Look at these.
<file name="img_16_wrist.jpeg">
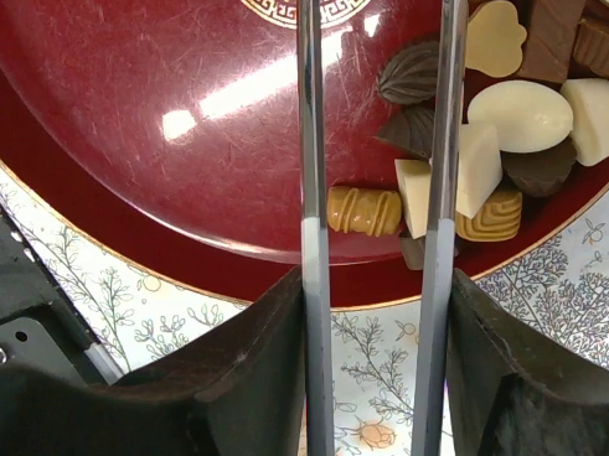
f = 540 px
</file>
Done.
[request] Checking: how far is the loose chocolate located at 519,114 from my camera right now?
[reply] 19.5 centimeters.
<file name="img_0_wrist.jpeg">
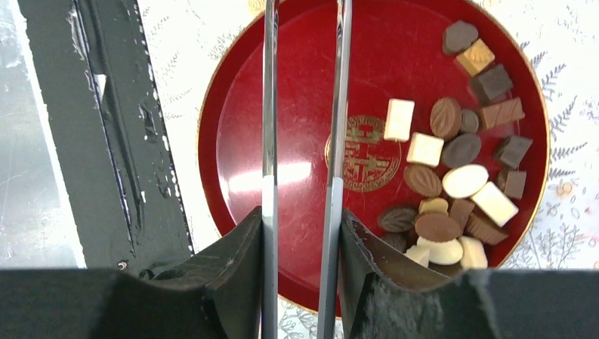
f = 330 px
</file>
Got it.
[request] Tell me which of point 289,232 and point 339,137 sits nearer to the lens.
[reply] Point 339,137.
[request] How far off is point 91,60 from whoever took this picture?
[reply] 32.9 centimeters.
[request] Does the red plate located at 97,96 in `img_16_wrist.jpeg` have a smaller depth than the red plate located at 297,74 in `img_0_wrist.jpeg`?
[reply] Yes.
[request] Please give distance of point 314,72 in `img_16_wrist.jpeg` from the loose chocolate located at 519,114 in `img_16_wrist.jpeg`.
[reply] 10.5 centimeters.
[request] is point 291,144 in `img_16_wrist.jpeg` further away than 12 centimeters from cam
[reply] Yes.
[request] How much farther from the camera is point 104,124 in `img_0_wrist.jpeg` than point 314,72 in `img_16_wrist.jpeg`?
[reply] 20.4 centimeters.
